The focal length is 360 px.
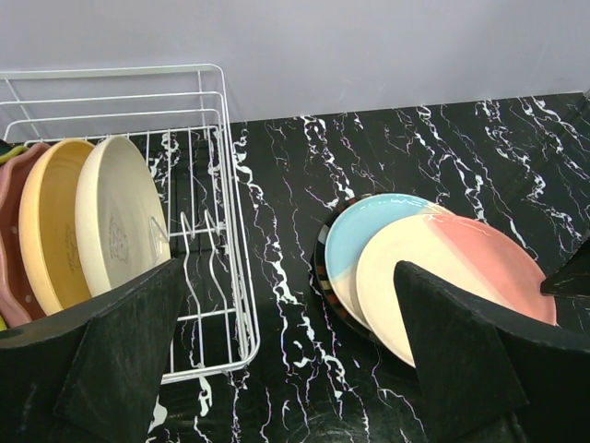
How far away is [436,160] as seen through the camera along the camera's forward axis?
0.592 meters

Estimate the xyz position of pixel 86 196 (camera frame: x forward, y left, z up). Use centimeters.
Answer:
(25.9, 15.2, 2.1)

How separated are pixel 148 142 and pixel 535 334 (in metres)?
0.573

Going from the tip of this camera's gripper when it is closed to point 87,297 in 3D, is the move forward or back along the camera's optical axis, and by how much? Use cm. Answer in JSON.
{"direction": "forward", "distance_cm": 13.0}

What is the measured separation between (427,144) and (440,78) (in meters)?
0.123

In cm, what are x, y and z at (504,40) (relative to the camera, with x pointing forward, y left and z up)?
(58.7, -34.4, 30.5)

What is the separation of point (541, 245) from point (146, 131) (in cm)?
61.8

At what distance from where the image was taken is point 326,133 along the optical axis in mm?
604

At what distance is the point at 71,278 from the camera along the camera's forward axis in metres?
0.265

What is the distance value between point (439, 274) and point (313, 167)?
0.805 ft

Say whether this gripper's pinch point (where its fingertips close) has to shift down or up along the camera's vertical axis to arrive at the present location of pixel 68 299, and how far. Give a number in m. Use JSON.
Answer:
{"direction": "down", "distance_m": 0.035}

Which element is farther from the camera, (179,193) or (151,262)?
(179,193)

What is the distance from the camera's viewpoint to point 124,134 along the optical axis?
554mm

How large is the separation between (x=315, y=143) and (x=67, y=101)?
0.363m

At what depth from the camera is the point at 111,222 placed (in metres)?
0.320

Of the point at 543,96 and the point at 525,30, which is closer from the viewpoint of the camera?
the point at 525,30

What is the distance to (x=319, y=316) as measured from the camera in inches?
16.94

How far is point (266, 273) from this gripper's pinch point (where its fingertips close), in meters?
0.311

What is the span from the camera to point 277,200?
51.9cm

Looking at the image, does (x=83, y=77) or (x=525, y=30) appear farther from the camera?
(x=525, y=30)

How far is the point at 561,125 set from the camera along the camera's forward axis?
67.2cm

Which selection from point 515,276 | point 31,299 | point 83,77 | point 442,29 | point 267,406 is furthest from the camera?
point 442,29

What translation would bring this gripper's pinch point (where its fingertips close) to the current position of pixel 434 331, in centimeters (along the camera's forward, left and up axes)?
(-4.1, -4.4, -1.3)

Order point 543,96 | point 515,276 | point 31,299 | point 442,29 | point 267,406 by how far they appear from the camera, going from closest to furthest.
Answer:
point 31,299, point 267,406, point 515,276, point 442,29, point 543,96

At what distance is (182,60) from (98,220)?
1.064 ft

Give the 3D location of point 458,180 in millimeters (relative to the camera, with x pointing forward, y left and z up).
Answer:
(571, -259, 71)

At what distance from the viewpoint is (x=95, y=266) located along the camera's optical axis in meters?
0.251
